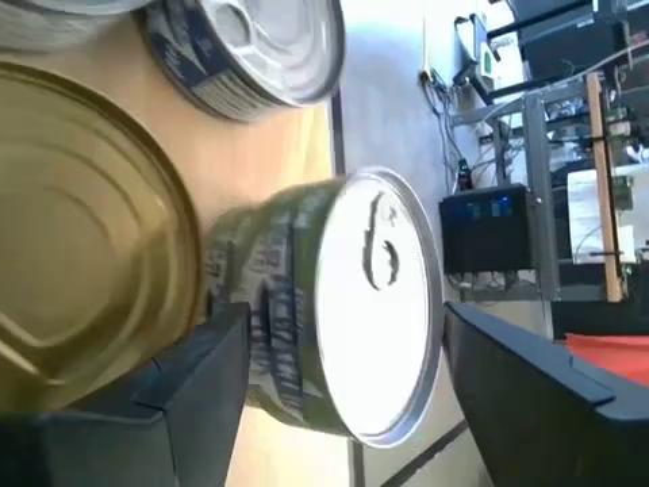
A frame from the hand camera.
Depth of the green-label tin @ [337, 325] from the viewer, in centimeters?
11.9cm.
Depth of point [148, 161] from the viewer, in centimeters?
11.3cm.
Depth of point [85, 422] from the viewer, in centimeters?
4.0cm.
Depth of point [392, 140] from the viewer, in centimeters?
223.4cm.
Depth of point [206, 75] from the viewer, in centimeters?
14.9cm.
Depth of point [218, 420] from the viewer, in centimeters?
7.8cm.
